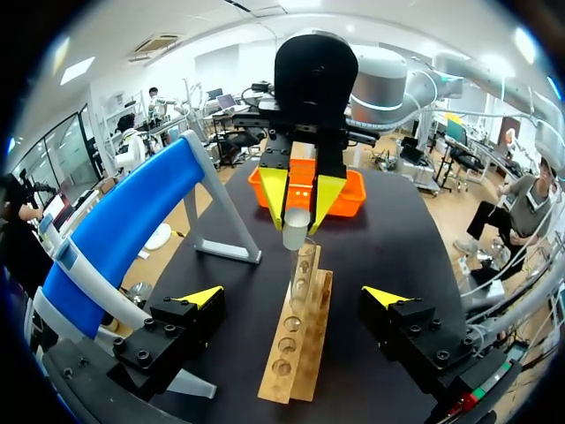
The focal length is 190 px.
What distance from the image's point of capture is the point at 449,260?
13.69 inches

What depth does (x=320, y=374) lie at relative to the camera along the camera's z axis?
0.217 metres

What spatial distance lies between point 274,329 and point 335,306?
11.3cm

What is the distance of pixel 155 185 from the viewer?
0.566 feet

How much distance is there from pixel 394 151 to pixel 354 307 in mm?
3382

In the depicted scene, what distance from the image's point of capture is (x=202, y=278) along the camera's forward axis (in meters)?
0.351

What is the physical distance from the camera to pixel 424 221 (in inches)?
18.00

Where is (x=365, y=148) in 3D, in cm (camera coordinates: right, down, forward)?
(126.7, -123.8, 287.6)

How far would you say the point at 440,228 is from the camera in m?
1.467

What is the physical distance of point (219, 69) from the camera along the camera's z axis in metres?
3.849

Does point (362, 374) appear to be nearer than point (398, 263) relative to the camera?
Yes

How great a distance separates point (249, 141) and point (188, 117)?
45.44 inches

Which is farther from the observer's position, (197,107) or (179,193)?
(197,107)

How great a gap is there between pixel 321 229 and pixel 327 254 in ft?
0.253

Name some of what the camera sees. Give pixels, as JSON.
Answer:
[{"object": "upright test tube", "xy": [295, 256]}]

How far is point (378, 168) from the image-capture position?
7.529 feet

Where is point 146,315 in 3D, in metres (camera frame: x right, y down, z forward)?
(-0.138, 0.090, 0.121)

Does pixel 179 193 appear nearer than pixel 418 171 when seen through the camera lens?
Yes
